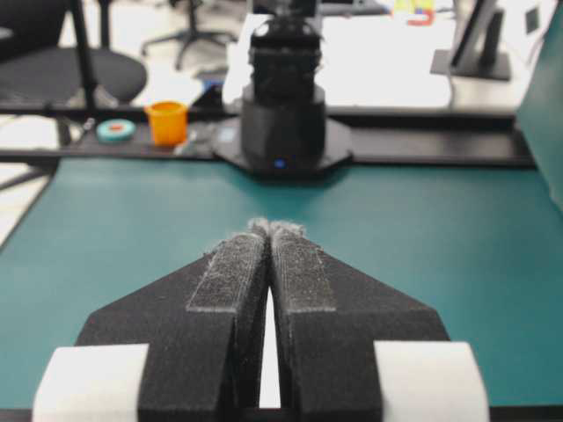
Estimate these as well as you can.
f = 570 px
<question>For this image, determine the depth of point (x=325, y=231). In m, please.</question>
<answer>It's roughly 0.686m from the lens.</answer>
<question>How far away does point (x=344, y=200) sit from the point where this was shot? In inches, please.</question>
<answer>Depth: 29.6in.</answer>
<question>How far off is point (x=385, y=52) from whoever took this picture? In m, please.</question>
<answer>1.342m.</answer>
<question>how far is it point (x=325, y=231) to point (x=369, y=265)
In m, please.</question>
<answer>It comes to 0.081m.</answer>
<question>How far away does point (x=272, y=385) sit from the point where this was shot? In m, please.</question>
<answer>Looks like 0.465m.</answer>
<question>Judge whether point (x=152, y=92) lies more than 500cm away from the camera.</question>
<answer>No</answer>
